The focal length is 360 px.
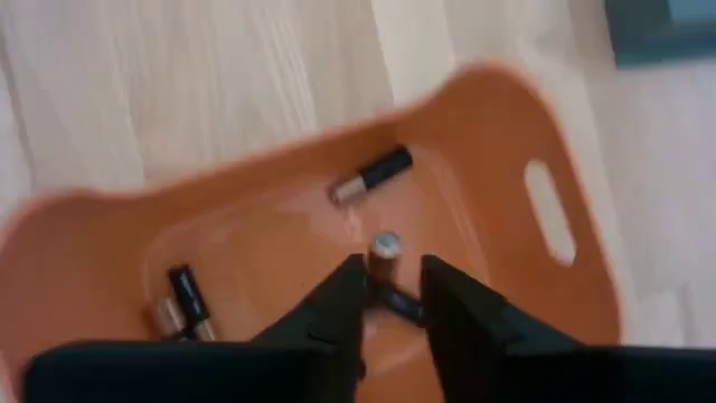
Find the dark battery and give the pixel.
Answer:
(385, 246)

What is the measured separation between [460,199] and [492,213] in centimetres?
2.1

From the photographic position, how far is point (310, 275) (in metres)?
0.20

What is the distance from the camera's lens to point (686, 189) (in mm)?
260

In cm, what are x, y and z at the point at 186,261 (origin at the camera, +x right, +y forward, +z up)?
(-8.8, 18.4, -3.0)

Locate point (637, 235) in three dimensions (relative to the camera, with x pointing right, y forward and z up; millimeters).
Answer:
(191, 248, -23)

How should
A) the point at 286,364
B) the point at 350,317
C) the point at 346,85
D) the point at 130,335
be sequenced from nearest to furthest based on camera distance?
the point at 286,364
the point at 350,317
the point at 130,335
the point at 346,85

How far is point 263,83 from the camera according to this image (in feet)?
0.66

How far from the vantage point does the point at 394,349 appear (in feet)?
0.65

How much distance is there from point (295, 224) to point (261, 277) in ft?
0.11

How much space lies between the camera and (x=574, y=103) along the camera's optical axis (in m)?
0.24

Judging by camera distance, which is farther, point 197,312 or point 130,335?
point 197,312

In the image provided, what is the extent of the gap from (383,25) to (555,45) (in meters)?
0.12

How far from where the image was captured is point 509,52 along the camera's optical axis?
236 millimetres

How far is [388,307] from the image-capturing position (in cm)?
19.4

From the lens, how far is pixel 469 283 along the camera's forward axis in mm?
84

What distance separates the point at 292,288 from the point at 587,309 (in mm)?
139

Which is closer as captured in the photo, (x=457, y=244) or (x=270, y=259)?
(x=270, y=259)
